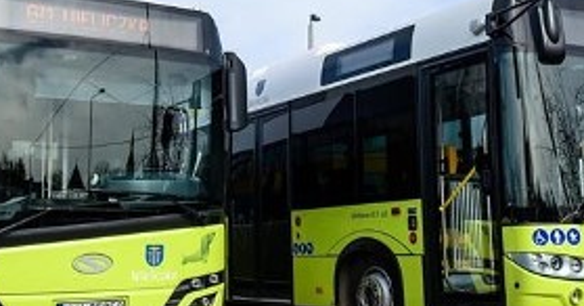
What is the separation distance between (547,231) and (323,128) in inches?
143

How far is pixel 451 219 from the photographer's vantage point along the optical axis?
374 inches

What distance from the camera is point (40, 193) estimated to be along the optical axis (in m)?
8.39

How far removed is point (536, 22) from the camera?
873 centimetres

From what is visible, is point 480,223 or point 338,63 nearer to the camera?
point 480,223

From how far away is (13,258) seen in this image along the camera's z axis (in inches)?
323

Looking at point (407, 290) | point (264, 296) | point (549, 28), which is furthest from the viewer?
point (264, 296)

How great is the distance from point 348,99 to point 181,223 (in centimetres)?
294

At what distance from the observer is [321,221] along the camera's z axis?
453 inches

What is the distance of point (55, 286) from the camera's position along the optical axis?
8.46 m

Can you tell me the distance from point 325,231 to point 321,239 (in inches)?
5.3

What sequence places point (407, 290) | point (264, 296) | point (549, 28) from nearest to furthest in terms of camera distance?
point (549, 28), point (407, 290), point (264, 296)

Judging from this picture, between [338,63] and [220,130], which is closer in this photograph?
[220,130]

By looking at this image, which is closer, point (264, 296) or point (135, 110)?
point (135, 110)

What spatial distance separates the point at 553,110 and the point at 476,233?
4.38 ft

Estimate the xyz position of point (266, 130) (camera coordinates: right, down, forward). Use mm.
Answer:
(-329, -289, 12900)

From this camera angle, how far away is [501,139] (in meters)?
8.84

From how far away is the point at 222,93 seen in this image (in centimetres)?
979

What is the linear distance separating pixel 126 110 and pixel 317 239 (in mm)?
3439

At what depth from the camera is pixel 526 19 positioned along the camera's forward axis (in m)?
8.89

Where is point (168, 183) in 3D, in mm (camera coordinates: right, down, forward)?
(-1143, 279, 9145)

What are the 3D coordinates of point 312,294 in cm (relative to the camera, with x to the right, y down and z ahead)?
(24, 165, 1164)

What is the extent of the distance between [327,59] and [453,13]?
2378 millimetres
